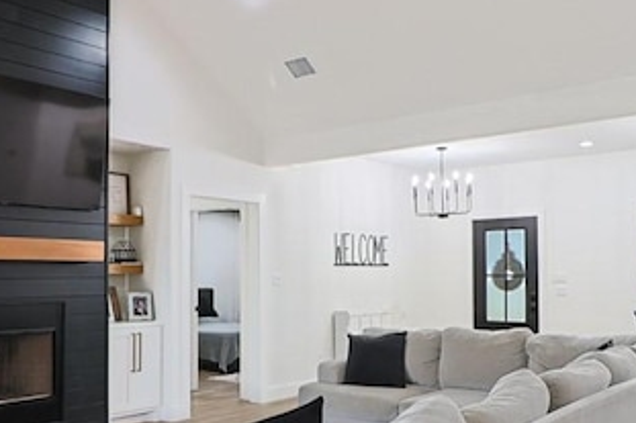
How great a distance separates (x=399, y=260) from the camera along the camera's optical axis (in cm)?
932

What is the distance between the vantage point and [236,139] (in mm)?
7024

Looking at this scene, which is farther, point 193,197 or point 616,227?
point 616,227

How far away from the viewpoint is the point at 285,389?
23.7 ft

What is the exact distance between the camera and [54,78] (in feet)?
18.0

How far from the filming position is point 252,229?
7230mm

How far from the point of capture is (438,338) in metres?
5.05

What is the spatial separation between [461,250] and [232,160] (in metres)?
3.76

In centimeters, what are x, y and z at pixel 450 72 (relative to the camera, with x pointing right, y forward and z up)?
(107, 583, 111)

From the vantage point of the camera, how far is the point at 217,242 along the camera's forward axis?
35.4 feet

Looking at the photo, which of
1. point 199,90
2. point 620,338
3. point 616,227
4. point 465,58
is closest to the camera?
point 620,338

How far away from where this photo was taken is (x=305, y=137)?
704 centimetres

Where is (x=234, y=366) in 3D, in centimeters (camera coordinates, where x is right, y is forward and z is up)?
(-110, 922, -205)

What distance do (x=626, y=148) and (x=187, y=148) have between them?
15.9ft

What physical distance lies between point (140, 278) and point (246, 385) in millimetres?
1596

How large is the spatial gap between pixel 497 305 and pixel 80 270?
5.44 m

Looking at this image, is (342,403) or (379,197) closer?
(342,403)

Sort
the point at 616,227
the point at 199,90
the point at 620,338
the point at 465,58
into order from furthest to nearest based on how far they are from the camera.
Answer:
the point at 616,227 > the point at 199,90 > the point at 465,58 > the point at 620,338

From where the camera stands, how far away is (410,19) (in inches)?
217

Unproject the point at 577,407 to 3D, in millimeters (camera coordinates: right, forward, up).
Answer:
(916, 2437, -693)

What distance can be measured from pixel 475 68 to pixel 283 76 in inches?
69.3

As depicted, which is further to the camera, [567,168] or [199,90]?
[567,168]

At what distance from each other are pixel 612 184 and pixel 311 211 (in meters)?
3.48
